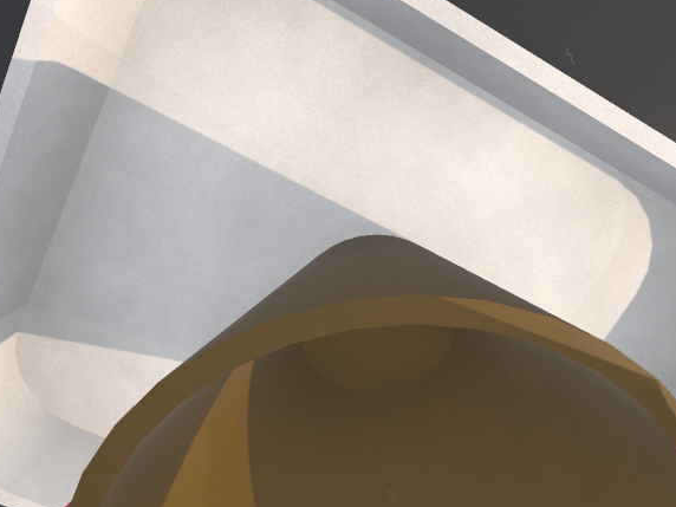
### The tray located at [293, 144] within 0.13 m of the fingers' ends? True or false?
True.

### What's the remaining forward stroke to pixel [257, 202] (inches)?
0.3

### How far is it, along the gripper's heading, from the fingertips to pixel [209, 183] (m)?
0.007

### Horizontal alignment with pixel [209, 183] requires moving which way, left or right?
left

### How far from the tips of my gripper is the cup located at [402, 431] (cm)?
1.7

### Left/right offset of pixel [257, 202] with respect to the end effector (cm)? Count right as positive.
-4.4

